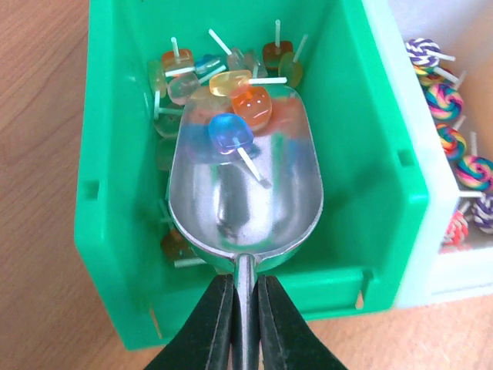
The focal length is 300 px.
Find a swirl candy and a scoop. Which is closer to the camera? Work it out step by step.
Swirl candy: at (445, 103), depth ~ 20.5 cm
Scoop: at (245, 227), depth ~ 11.7 cm
Depths: 11.7 < 20.5
Closer to the camera: scoop
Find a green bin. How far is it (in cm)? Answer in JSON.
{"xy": [358, 248], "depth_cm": 13.8}
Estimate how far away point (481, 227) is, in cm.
18.5
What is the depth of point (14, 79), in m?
0.205
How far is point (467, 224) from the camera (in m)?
0.188
